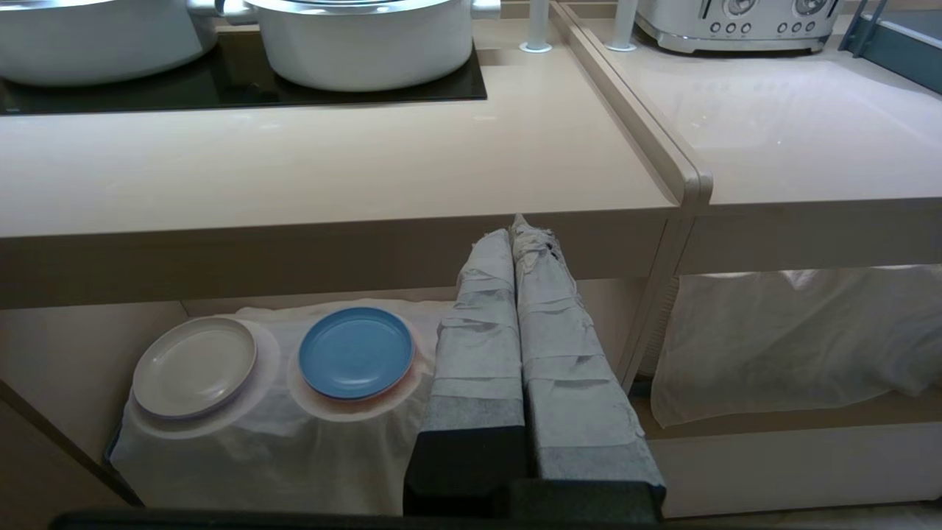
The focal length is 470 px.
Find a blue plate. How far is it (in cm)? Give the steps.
Position in the image: (355, 355)
Endpoints: (299, 353), (412, 353)
Apparent span = 412 − 299 = 113 px
Actual span ≈ 19.8 cm
Depth = focal length × actual span ÷ apparent span = 470 × 19.8 ÷ 113 = 82.4 cm
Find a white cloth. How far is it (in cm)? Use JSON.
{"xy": [790, 339], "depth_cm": 80.6}
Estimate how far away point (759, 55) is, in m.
0.810
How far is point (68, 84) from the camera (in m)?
0.677
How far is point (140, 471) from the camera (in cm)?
76.2
